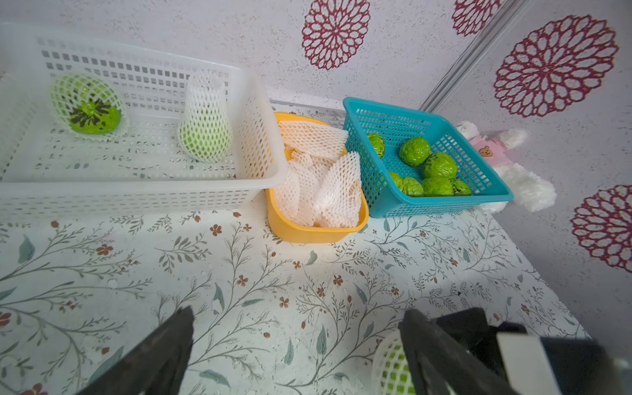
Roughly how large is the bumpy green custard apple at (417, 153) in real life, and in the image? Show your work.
Actual size: about 6.5 cm
Edge pixels: (405, 142), (424, 160)
Size in the image = sqrt((424 - 405)^2 + (160 - 142)^2) = 26 px
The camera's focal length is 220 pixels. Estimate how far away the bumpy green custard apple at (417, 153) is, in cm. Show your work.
Distance = focal length * actual size / size in the image = 220 * 6.5 / 26 = 55.0 cm
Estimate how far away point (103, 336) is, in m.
0.220
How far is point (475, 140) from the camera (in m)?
0.613
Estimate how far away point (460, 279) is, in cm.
42.1
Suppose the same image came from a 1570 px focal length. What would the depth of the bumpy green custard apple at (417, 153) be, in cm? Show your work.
Distance = focal length * actual size / size in the image = 1570 * 6.5 / 26 = 392.5 cm
